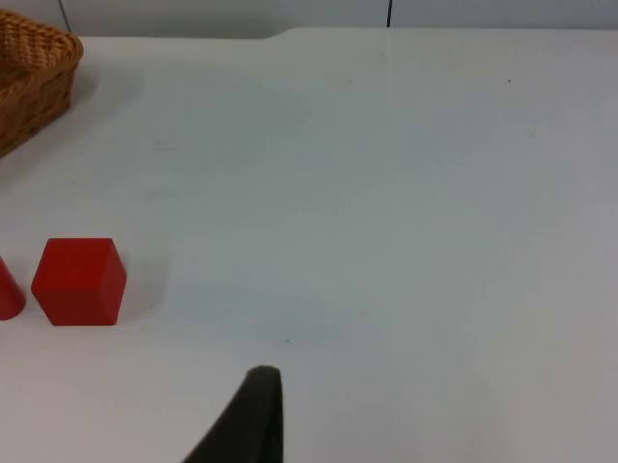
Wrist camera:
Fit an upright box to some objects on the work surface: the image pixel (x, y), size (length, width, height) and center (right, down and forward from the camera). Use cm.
- red cube: [76, 281]; [4.9, 4.7, 5.0]; [-16.8, 4.1, 44.4] cm

